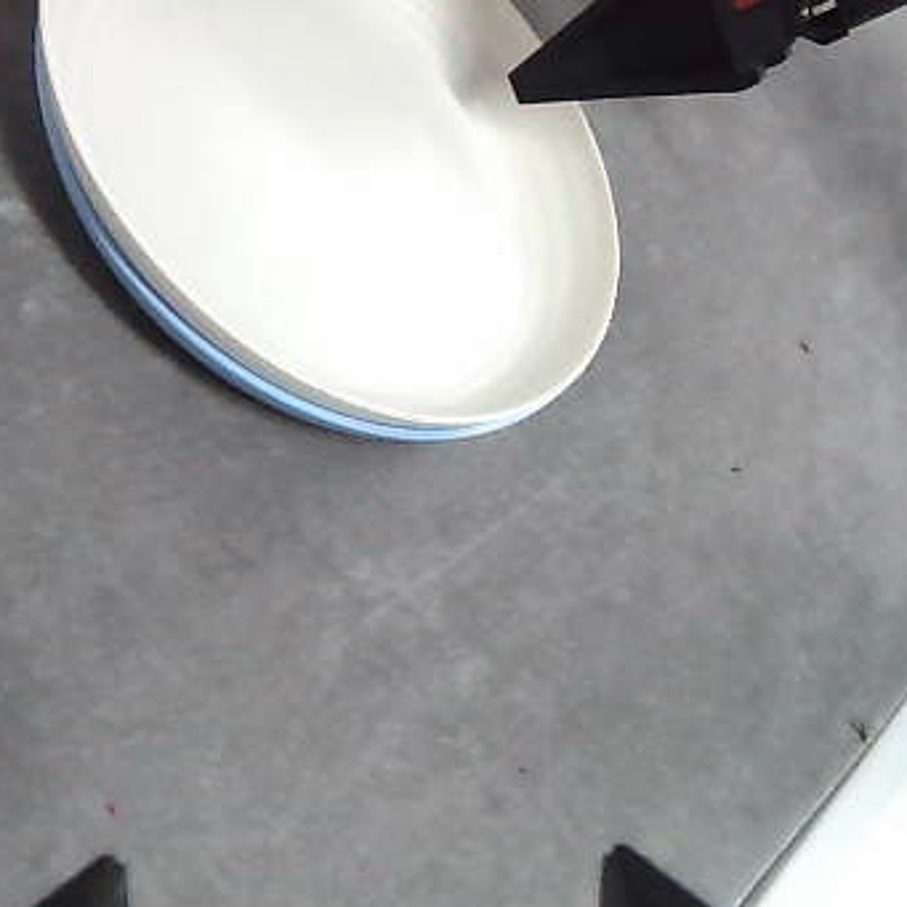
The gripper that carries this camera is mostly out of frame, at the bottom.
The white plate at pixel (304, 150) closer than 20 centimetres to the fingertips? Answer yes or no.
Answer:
No
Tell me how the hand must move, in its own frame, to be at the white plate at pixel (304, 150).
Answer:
Left: 2.2 centimetres, up: 7.0 centimetres and forward: 32.1 centimetres
